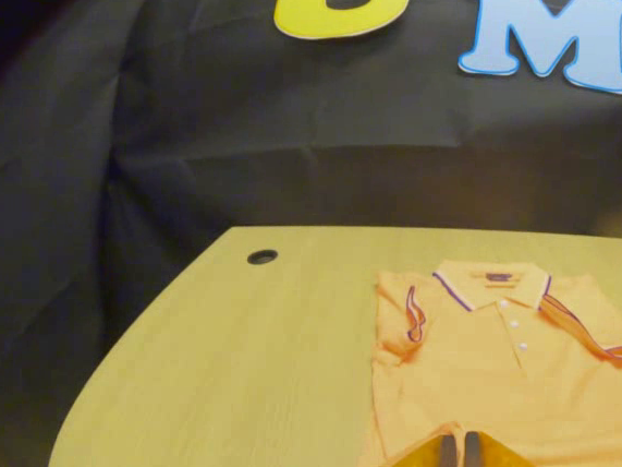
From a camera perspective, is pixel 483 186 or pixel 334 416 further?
pixel 483 186

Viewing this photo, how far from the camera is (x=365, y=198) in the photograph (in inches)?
29.13

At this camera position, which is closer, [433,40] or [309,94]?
[433,40]

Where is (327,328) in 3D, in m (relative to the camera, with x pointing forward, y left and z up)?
(0.431, -0.016, -0.135)

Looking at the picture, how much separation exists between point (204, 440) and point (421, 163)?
2.109ft

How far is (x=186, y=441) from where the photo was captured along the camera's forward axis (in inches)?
11.09

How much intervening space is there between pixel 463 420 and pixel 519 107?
63.6 cm

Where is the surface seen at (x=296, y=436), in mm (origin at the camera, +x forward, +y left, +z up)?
(274, 32, -203)

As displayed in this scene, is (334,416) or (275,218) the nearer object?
(334,416)

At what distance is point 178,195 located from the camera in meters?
0.912

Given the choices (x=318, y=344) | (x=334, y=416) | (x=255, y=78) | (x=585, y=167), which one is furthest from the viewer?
(x=255, y=78)

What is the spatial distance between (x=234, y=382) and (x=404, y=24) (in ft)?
2.437

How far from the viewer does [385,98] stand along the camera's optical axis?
0.654 metres

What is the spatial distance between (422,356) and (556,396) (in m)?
0.156

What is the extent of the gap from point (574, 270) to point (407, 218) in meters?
0.365

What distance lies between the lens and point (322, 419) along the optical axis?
290 millimetres

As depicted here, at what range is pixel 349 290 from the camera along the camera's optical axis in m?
0.515

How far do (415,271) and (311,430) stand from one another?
34.8 cm

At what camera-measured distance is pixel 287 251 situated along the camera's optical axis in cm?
68.9

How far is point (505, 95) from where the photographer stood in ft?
1.847

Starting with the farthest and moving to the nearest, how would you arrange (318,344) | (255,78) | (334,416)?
1. (255,78)
2. (318,344)
3. (334,416)

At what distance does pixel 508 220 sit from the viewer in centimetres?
65.2

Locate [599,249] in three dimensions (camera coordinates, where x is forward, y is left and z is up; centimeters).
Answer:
(52.7, -57.5, -1.9)
